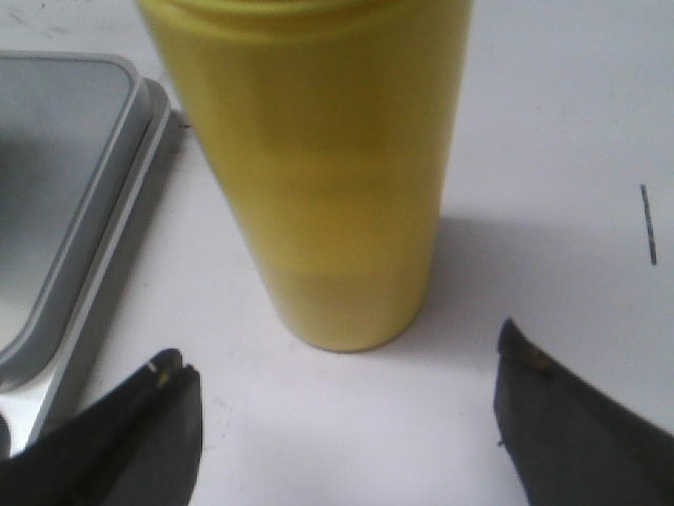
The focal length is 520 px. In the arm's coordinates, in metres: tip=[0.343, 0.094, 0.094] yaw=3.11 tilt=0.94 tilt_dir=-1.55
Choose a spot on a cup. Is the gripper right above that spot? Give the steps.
Cup: pixel (319, 102)
Going straight down, the gripper lands at: (366, 452)
Gap right in the image ≈ 0.000 m
Gap up in the image ≈ 0.033 m
Image right, in the arm's axes = (cos(yaw), sin(yaw)) = (cos(3.11), sin(3.11)) = (-1.000, 0.032)
Image up, in the arm's axes = (-sin(yaw), cos(yaw)) = (-0.032, -1.000)
Move = gap right × image right + gap up × image up = 0.000 × (-1.000, 0.032) + 0.033 × (-0.032, -1.000) = (-0.001, -0.033) m
Goal = tip + move = (0.343, 0.094) + (-0.001, -0.033) = (0.342, 0.061) m
Length of the move = √((-0.001)² + (-0.033)²) = 0.033 m
Lined up (within 0.02 m)? 0.033 ≥ 0.02, so no
